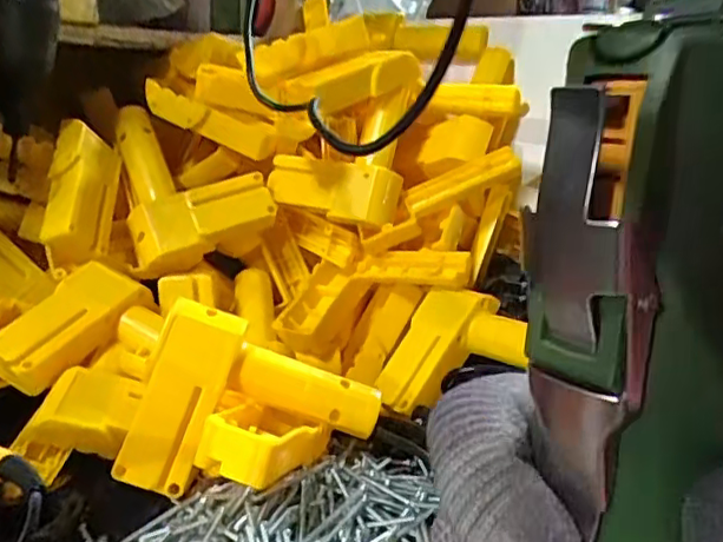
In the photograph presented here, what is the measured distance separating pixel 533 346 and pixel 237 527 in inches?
12.28

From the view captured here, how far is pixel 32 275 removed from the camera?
514 millimetres

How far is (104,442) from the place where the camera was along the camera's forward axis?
40.6cm

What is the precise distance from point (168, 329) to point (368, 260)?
20.0cm

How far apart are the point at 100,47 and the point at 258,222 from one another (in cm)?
19.6

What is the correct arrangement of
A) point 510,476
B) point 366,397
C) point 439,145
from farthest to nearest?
1. point 439,145
2. point 366,397
3. point 510,476

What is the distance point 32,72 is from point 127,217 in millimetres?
125

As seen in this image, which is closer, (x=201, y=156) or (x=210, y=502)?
(x=210, y=502)

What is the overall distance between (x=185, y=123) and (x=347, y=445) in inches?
11.25

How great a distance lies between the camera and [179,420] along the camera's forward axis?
383 mm

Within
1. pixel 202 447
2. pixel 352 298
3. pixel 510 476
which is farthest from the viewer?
pixel 352 298

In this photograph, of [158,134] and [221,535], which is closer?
[221,535]

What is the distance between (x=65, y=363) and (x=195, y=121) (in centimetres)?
21.5

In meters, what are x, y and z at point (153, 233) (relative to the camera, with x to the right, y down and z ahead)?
(-0.158, -0.028, 0.505)

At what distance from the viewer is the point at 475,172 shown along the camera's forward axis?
21.34 inches

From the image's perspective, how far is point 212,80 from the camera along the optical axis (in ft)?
1.763

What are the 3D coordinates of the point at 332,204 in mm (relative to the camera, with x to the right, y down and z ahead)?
(-24, -55, 550)

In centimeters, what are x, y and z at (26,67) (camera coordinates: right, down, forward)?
(-24.1, -14.7, 47.7)

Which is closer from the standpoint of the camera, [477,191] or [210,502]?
[210,502]

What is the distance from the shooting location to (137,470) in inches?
14.68

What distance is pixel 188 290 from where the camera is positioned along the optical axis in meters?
0.501

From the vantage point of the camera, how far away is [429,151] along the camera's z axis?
24.85 inches

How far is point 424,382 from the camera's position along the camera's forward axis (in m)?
0.467
